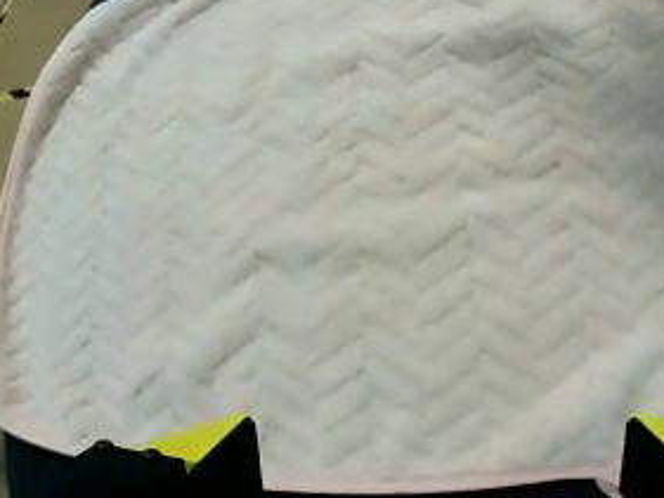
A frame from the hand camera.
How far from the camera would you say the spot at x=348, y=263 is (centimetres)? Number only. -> 24.2
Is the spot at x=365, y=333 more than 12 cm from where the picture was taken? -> Yes.
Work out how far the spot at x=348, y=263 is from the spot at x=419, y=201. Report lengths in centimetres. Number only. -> 4.6
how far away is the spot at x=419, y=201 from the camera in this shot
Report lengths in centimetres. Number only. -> 24.3
